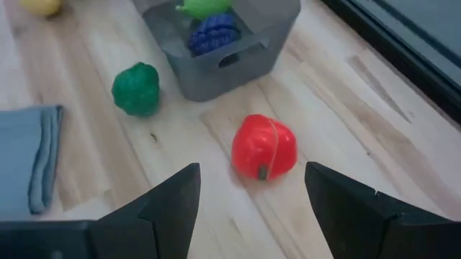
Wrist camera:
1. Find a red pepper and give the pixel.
(263, 146)
